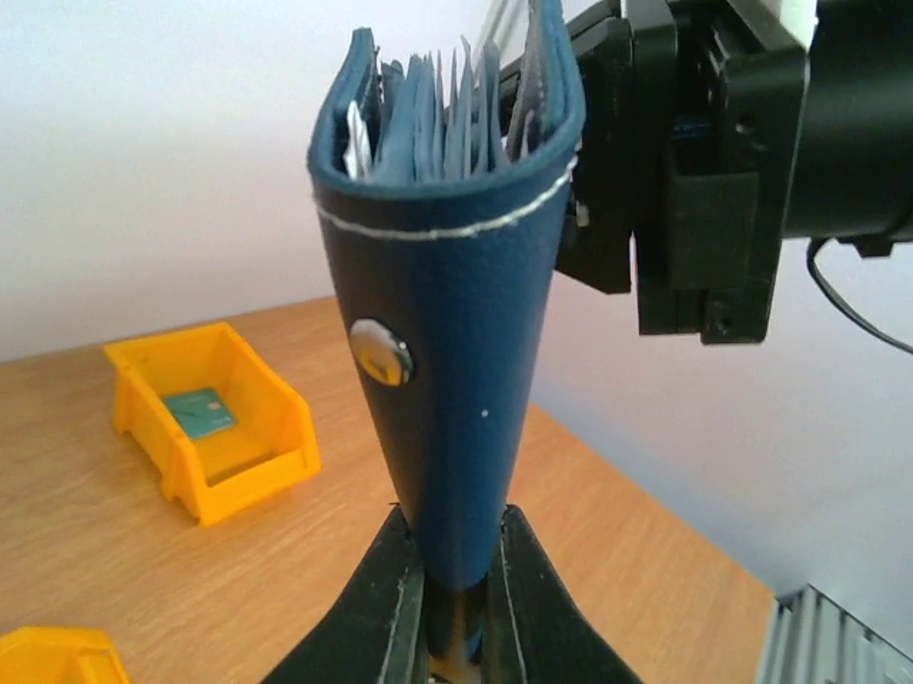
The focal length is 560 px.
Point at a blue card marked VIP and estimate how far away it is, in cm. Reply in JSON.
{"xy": [201, 413], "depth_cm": 55.5}
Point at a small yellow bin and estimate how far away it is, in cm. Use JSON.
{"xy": [236, 480], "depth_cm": 46.2}
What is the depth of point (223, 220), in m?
0.624
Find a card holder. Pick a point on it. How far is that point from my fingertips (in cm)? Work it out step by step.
Where the fingertips would meet: pixel (455, 535), depth ≈ 9.5 cm
Card holder: pixel (442, 200), depth ≈ 3.9 cm
Forward = object depth − fingertip depth = 3.9 − 9.5 = -5.6 cm
Right of the fingertips ≈ -0.1 cm
Down from the fingertips ≈ -4.3 cm
Distance = √(forward² + right² + down²) = √((-5.6)² + (-0.1)² + (-4.3)²) = 7.1 cm
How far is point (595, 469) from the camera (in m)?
0.734
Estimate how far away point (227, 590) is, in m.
0.431
